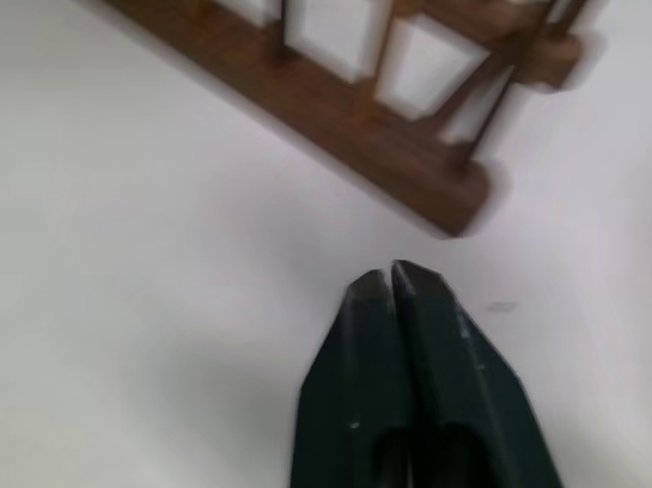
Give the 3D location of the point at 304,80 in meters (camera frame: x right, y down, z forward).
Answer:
(-0.008, -0.060, 0.176)

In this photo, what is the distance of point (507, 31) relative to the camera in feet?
0.629

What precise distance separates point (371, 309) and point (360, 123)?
0.351 feet

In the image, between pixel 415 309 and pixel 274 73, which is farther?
pixel 274 73

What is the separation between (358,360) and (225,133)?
131mm

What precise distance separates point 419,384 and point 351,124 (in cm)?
12.2

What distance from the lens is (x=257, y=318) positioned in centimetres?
13.2

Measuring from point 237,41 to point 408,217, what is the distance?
9.4 centimetres

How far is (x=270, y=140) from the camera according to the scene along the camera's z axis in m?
0.176

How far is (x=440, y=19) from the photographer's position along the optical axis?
0.202m

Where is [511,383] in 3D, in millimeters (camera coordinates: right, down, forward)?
(26, 19, 64)

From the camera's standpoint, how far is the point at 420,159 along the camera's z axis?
0.163m

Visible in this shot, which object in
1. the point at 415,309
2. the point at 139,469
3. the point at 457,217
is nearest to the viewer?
the point at 415,309

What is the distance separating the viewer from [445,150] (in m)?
0.165

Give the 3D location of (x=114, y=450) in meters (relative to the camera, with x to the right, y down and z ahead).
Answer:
(-0.053, 0.052, 0.117)

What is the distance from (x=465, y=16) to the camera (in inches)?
7.78

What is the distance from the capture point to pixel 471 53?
0.203 metres

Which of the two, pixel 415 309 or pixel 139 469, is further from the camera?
pixel 139 469

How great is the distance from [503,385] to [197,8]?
7.10 inches

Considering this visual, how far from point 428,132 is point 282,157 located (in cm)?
5.3

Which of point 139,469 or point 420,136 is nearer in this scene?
point 139,469

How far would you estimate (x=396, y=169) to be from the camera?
164mm

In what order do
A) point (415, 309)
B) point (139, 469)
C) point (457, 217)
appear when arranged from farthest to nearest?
point (457, 217) > point (139, 469) > point (415, 309)
